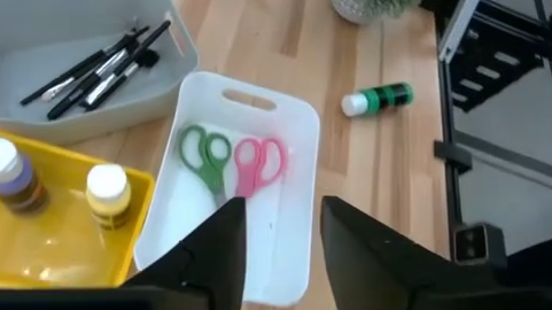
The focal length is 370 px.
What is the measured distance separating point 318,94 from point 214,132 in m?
0.161

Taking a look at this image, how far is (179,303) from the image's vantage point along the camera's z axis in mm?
40

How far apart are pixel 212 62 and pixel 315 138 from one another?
0.186m

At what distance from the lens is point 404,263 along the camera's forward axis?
0.222 ft

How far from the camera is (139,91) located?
0.409 metres

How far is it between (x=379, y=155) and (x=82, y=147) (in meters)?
0.350

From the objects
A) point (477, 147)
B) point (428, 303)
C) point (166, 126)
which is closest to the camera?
point (428, 303)

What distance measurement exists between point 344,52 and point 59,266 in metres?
0.448

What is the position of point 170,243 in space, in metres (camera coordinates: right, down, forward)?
(-0.101, 0.085, 0.351)

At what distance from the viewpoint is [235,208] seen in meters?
0.096

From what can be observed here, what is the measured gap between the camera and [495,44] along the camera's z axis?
692 millimetres

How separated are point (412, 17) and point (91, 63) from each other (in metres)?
0.514

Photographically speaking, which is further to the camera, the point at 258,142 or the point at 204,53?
the point at 204,53

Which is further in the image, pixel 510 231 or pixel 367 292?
pixel 510 231

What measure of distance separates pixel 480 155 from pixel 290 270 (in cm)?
169.5

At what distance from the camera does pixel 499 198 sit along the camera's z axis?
167.5 cm

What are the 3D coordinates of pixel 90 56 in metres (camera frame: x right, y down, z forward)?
(-0.207, -0.109, 0.399)

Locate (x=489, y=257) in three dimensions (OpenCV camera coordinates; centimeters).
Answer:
(22.5, 10.9, 40.5)

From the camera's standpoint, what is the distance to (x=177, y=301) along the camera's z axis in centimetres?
3.9

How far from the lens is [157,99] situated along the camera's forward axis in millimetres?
360

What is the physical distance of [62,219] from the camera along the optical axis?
33.0cm

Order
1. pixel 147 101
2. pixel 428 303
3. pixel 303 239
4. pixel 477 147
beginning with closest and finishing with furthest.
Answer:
pixel 428 303, pixel 303 239, pixel 147 101, pixel 477 147

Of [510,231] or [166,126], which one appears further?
[510,231]
